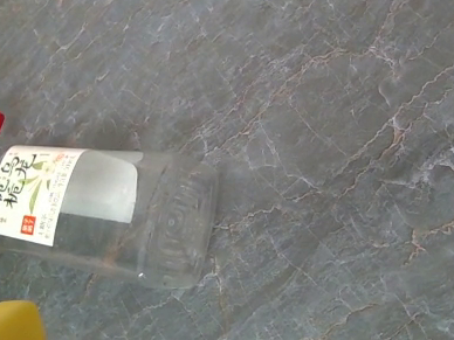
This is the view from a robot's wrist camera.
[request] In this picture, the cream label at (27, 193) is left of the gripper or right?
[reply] Left.
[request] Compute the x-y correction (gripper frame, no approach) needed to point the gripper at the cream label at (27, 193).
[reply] 14.5 centimeters to the left; 7.0 centimeters down.
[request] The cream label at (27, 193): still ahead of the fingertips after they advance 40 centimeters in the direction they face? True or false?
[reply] False.
